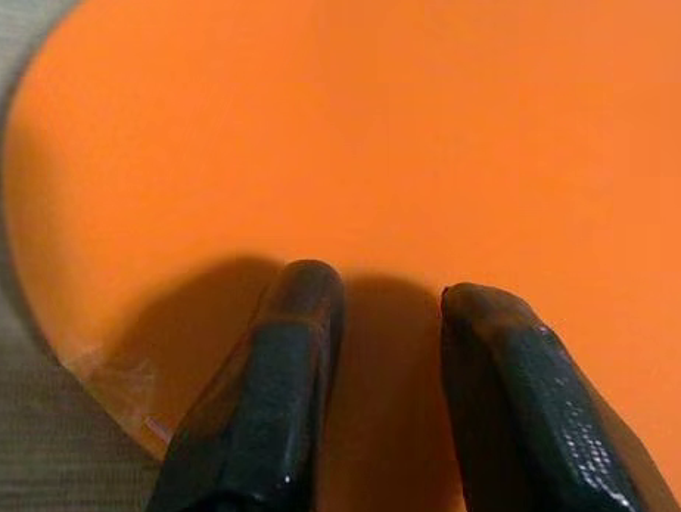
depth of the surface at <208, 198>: 11.8 centimetres.
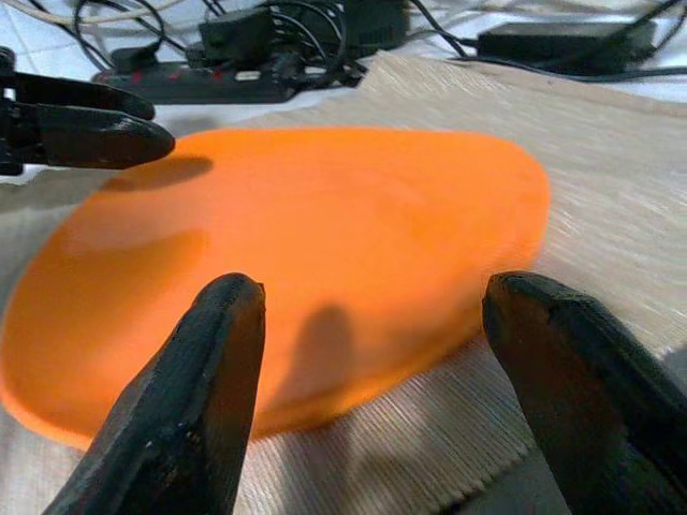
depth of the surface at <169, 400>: 5.9 centimetres.
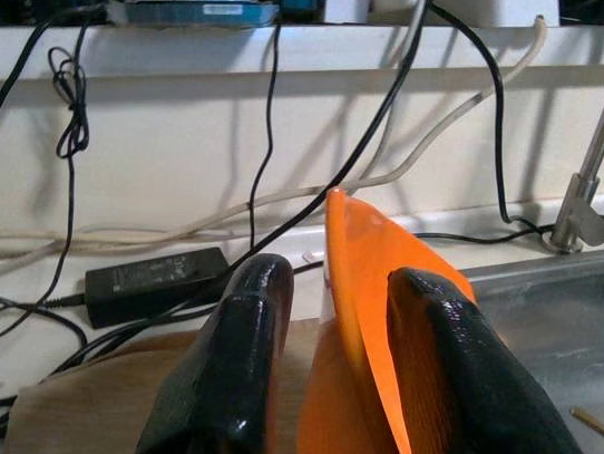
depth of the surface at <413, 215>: 53.9 centimetres.
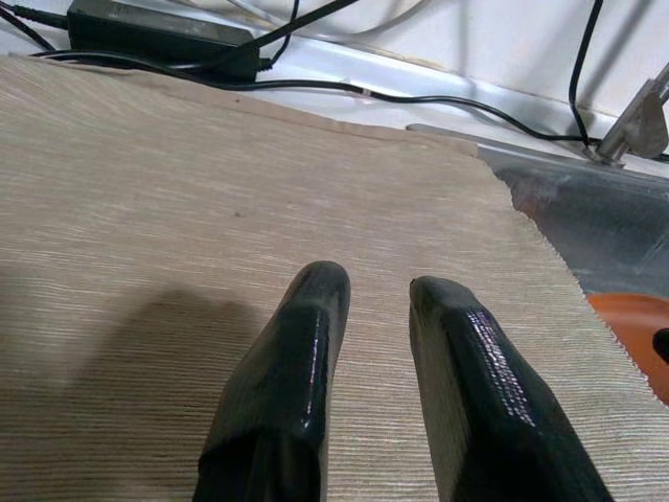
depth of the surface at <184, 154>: 24.1 centimetres.
